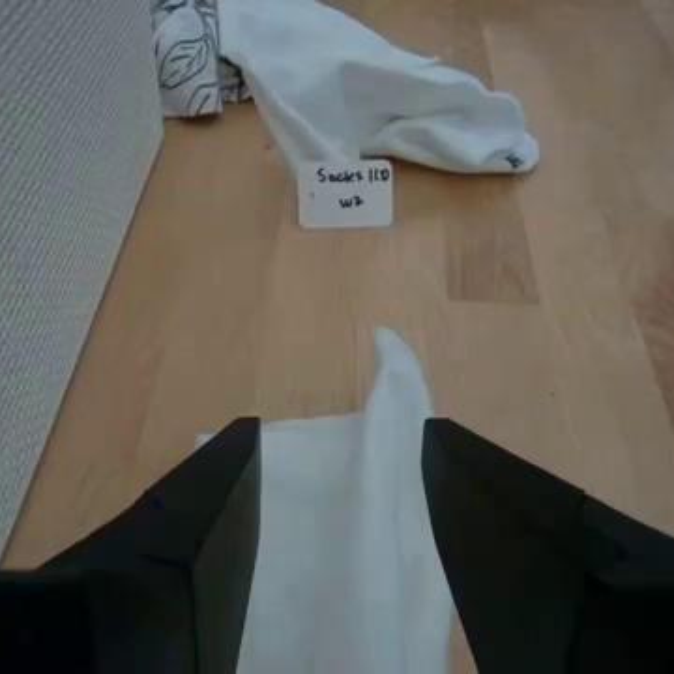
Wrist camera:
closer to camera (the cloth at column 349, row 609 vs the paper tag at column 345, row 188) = cloth
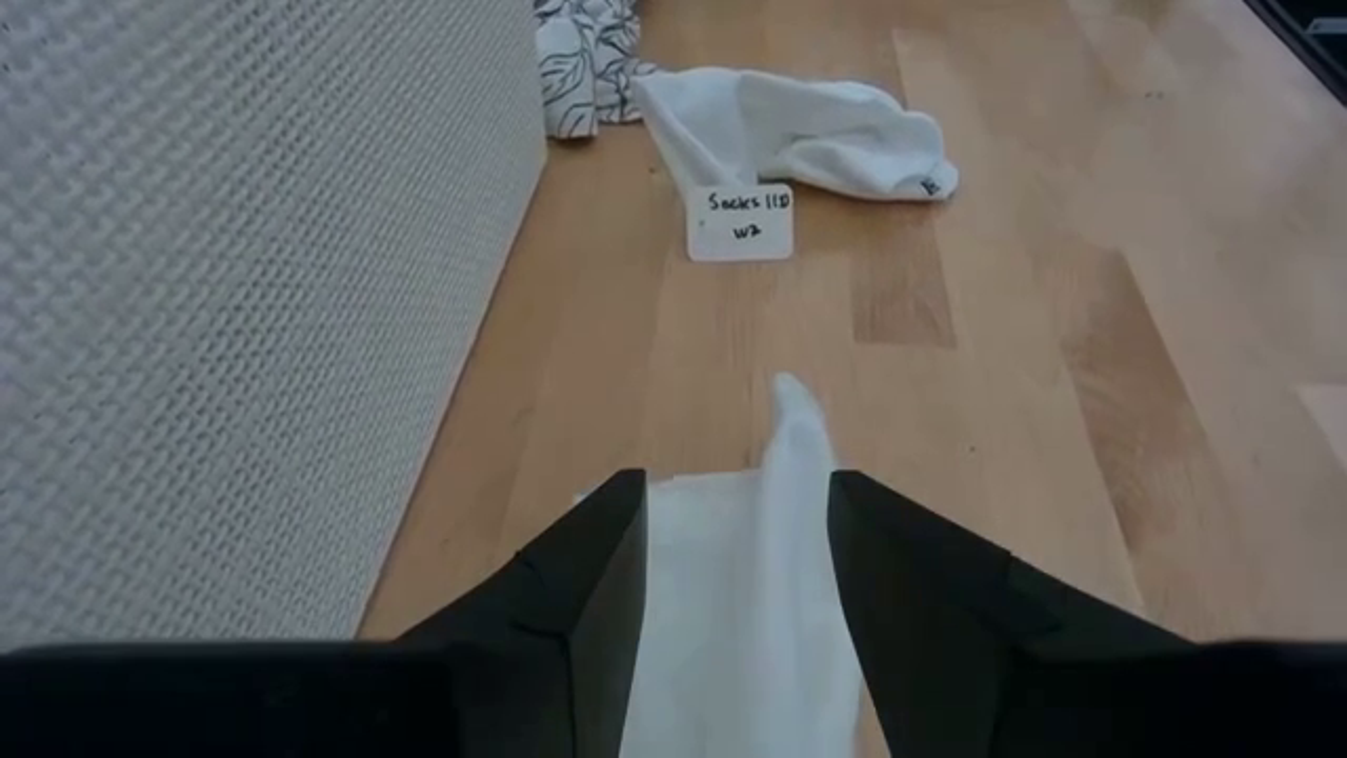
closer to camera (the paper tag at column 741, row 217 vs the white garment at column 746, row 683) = white garment
